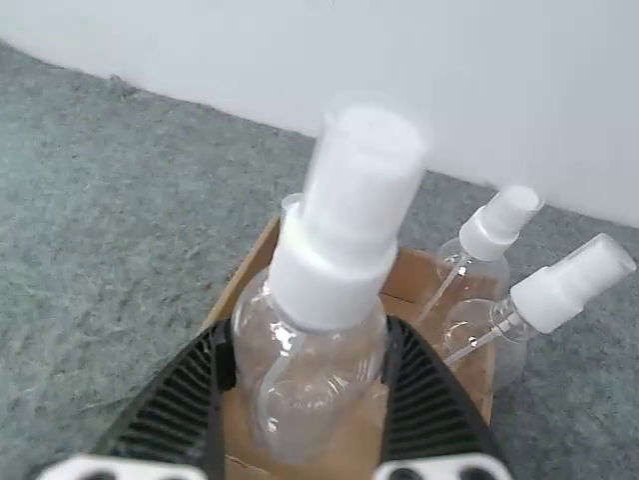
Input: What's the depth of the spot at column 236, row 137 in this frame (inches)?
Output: 17.2 inches
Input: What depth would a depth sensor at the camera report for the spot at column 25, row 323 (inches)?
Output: 11.3 inches
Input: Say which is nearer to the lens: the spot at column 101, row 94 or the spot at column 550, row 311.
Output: The spot at column 550, row 311
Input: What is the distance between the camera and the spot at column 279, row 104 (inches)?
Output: 17.3 inches
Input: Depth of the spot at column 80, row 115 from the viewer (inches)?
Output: 17.4 inches
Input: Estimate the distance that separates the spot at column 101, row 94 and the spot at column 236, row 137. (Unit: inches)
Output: 6.3 inches
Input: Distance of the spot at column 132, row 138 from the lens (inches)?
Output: 16.7 inches
